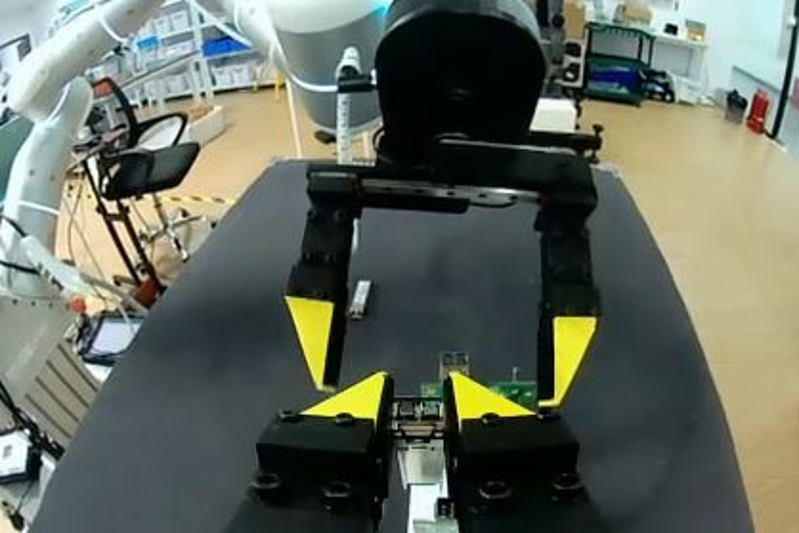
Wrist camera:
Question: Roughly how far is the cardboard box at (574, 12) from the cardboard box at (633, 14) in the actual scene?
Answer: 104.3 centimeters

